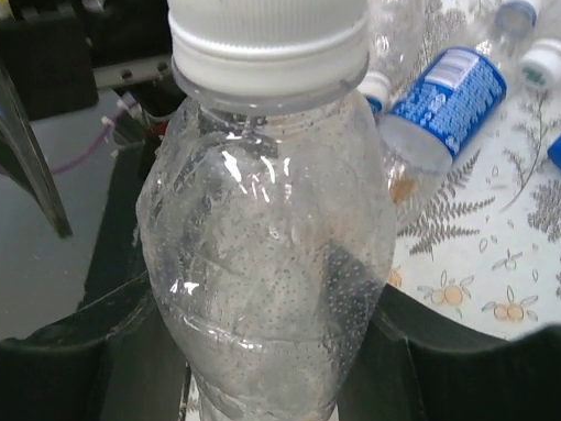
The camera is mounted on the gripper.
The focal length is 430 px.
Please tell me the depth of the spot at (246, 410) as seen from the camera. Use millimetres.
92
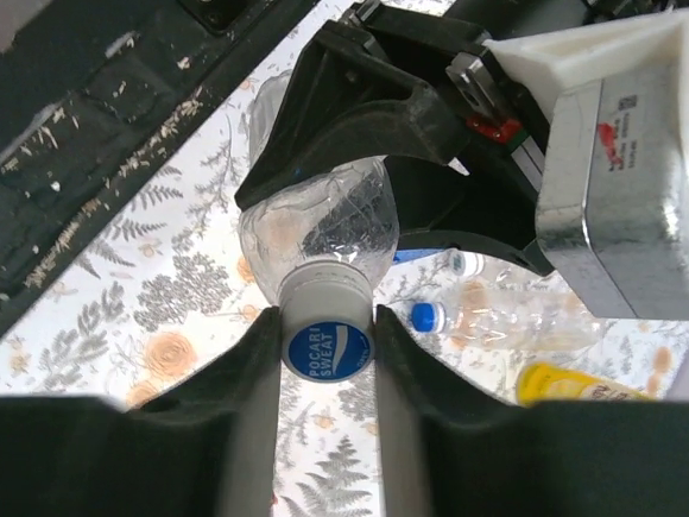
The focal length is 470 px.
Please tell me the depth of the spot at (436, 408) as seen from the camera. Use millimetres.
73
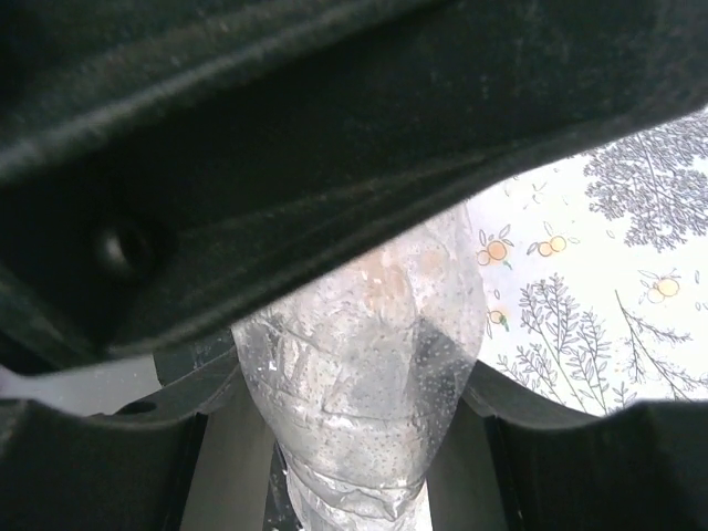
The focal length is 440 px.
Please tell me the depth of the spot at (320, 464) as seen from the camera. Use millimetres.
88
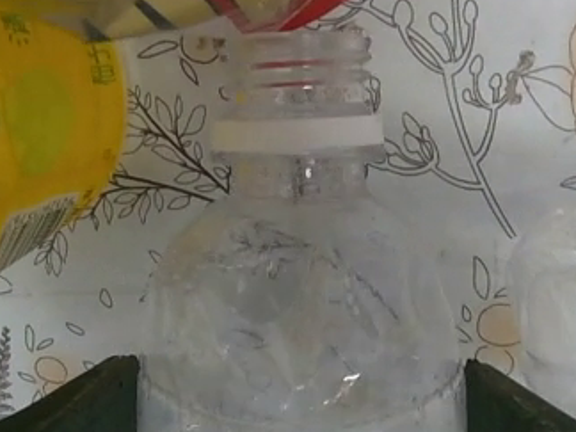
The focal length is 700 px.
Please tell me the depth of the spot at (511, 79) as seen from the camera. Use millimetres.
148
